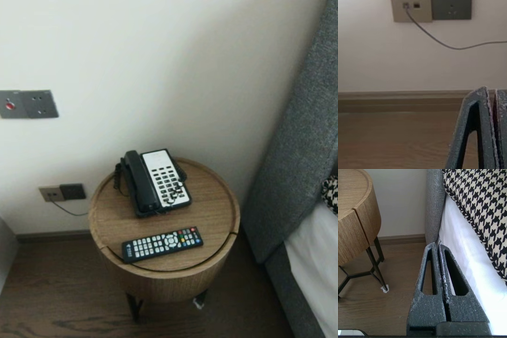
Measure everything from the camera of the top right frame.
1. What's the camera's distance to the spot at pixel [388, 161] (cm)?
96.1 cm.
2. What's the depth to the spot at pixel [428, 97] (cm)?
103.3 cm.
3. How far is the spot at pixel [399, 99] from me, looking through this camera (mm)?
1046 mm.
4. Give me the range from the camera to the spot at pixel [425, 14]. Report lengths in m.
0.835 m.
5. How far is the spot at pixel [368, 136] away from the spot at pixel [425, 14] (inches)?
15.0 in.
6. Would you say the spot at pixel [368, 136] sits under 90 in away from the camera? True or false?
True.
